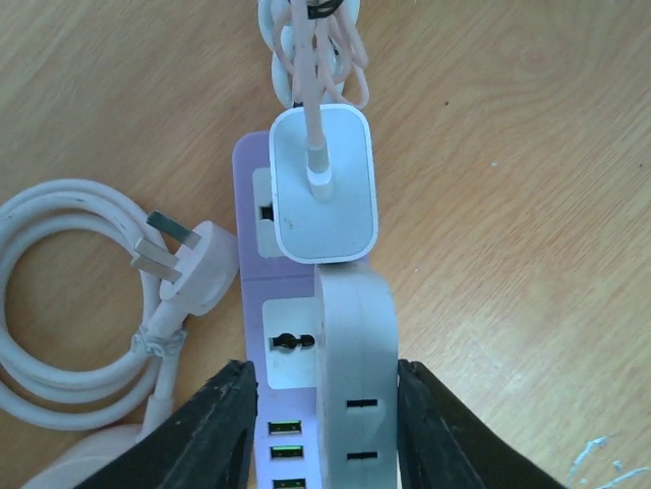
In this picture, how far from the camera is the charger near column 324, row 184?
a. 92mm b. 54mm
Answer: a.
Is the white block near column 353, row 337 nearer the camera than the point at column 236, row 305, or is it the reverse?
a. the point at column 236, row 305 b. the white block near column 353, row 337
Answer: b.
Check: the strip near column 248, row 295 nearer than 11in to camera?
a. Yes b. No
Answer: a.
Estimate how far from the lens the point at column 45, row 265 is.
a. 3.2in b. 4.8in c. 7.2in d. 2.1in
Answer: c.
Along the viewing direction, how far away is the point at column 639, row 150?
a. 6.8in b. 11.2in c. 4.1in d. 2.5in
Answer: a.
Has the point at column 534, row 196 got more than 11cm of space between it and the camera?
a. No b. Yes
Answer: b.
